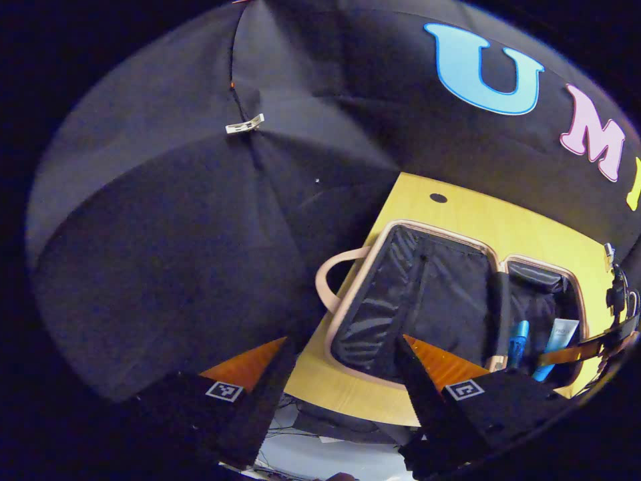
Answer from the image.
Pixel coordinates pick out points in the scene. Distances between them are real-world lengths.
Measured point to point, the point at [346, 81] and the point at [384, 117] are one hundred seventy-seven millimetres apart.
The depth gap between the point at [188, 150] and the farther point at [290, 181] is two hundred thirty-two millimetres.
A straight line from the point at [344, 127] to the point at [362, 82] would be one hundred seventy-nine millimetres long.
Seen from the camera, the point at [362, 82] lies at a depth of four hundred fifty-three millimetres.
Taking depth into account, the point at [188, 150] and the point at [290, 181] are three hundred three millimetres apart.
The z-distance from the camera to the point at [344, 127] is five hundred seventy-two millimetres.
